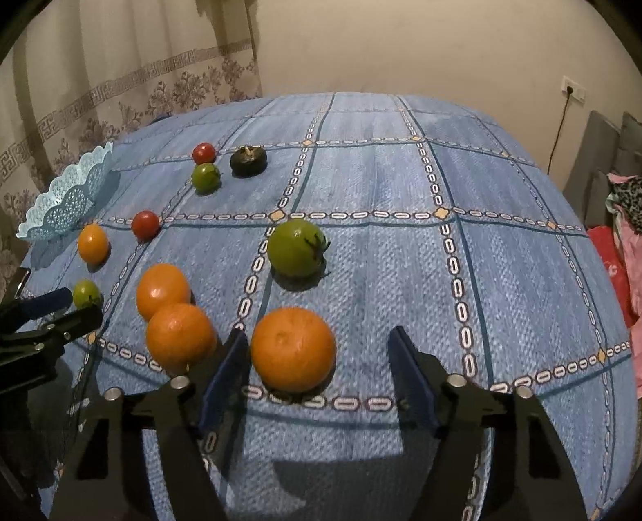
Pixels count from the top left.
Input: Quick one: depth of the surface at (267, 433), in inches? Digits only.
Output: 3.8
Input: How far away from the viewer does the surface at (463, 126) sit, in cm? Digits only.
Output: 28.0
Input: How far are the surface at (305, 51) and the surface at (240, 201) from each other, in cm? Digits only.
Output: 101.4
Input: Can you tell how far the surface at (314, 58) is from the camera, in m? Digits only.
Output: 0.810
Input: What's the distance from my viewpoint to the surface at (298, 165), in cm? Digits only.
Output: 23.5
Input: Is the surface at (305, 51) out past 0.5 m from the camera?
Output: yes
